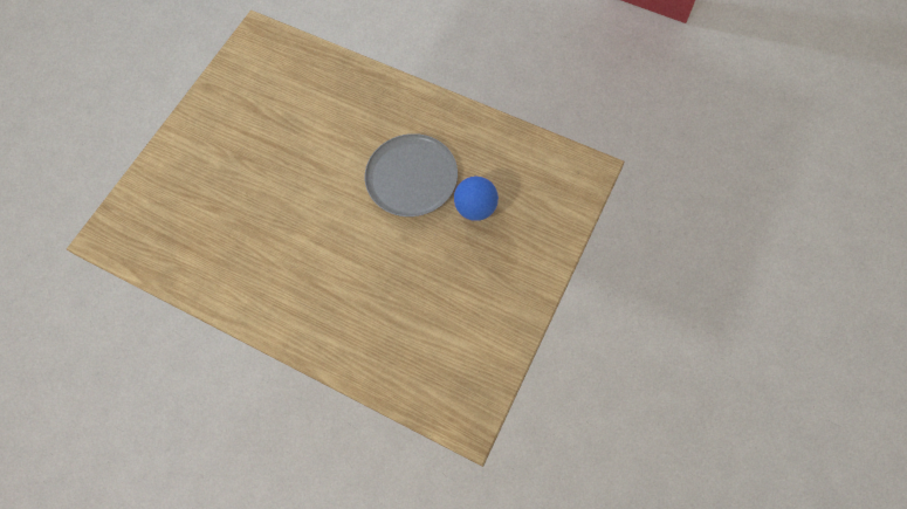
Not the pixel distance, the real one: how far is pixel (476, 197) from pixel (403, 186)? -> 14.1 cm
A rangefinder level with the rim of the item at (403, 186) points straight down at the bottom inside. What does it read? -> 0.9 cm
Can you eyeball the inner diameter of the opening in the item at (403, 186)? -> 14.3 cm
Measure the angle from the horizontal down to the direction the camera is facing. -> 69 deg
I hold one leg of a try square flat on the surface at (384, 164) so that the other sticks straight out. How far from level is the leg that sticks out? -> 89 deg
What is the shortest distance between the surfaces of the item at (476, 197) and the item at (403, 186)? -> 1.5 cm
